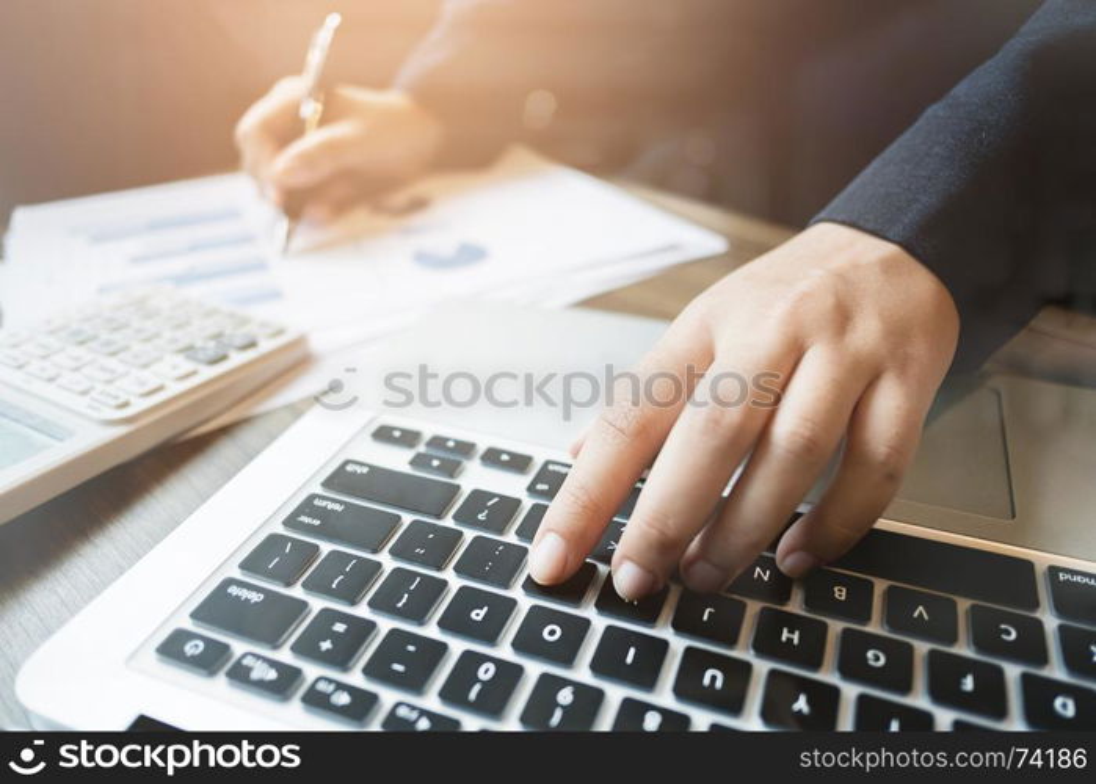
How much distance separates the camera from the point at (65, 348)?
Roughly 0.419 metres from the viewpoint.
How far does the camera sit from the white pen at (309, 107)?
Around 0.549 metres.
Is the distance from the camera to the point at (479, 116) smaller than the distance from the camera to the point at (314, 502)?
nope
The point at (692, 464) is how far from the camera?
That's 0.320 metres.
How far from the point at (692, 464) is the white pen at (309, 107)?
Estimated: 0.337 metres.
Estimate the real-world distance between the point at (314, 502) and the point at (479, 116).
The distance is about 0.380 metres.
